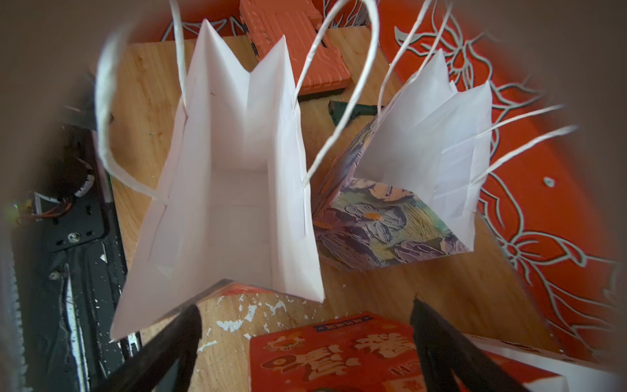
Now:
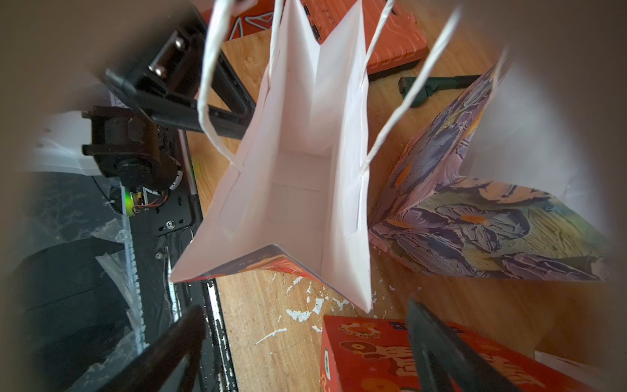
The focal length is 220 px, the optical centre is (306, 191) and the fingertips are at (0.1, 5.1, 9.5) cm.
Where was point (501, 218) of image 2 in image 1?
[389, 214]
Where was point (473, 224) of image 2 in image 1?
[373, 220]
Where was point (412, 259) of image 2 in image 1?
[336, 258]
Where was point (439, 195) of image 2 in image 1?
[344, 195]
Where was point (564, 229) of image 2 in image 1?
[423, 218]
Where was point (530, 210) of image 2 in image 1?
[405, 206]
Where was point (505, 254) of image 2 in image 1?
[395, 243]
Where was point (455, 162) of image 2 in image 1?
[353, 168]
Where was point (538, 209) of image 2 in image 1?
[409, 205]
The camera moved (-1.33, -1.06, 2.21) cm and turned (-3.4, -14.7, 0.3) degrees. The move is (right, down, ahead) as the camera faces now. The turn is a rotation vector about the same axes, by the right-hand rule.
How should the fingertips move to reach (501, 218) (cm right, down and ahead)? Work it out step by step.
Match in image 1: (389, 214)
Lens distortion: small
With the camera's turn undone = (389, 214) rotated by (3.4, 14.7, -0.3) degrees = (462, 203)
Parallax in x = 462 − 501 = -39 px
Pixels from centre = 462 − 306 = 156 px
Depth = (focal length × move right − pixels from centre × move ahead) / parallax = (220 × (-1.33) − 156 × 2.21) / (-39) = (-292.6 − 344.76) / (-39) = -637.36 / (-39) = 16.3 cm
Right of the camera = (x − centre x) × depth / focal length = (501 − 306) × 16.3 / 220 = 14.4 cm
Down from the camera = (y − centre y) × depth / focal length = (218 − 191) × 16.3 / 220 = 2.0 cm
From the fingertips = (right, down, depth) − fingertips = (14.4, 2.0, 16.3) − (0.1, 5.1, 9.5) = (14.3, -3.1, 6.8) cm
Between the fingers? no
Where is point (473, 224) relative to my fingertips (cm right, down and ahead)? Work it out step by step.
Match in image 1: (373, 220)
Lens distortion: small
With the camera's turn undone = (373, 220) rotated by (3.4, 14.7, -0.3) degrees = (441, 209)
Parallax in x = 441 − 473 = -32 px
Pixels from centre = 441 − 306 = 135 px
Depth = (focal length × move right − pixels from centre × move ahead) / parallax = (220 × (-1.33) − 135 × 2.21) / (-32) = (-292.6 − 298.35) / (-32) = -590.95 / (-32) = 18.5 cm
Right of the camera ≈ 14.1 cm
Down from the camera ≈ 2.6 cm
From the fingertips = (right, down, depth) − fingertips = (14.1, 2.6, 18.5) − (0.1, 5.1, 9.5) = (14.0, -2.5, 9.0) cm
Between the fingers? no
